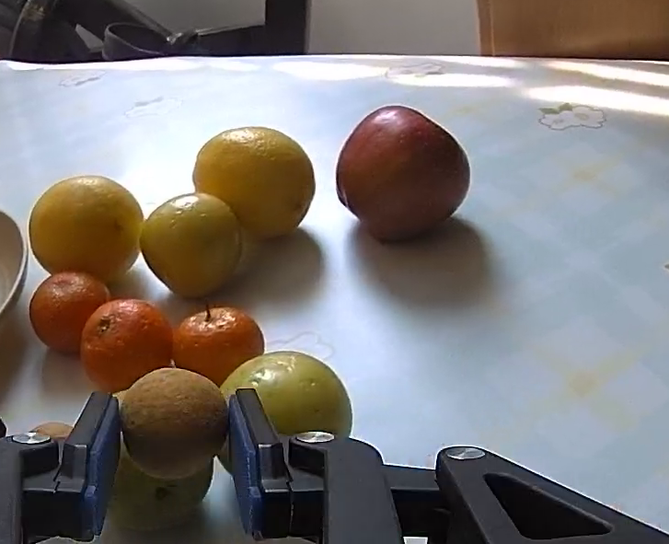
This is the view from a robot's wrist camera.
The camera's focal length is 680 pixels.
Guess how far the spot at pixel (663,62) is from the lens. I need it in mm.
489

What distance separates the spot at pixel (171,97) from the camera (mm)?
525

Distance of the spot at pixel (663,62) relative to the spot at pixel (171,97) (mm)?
401

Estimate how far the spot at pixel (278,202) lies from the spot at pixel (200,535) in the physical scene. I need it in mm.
164

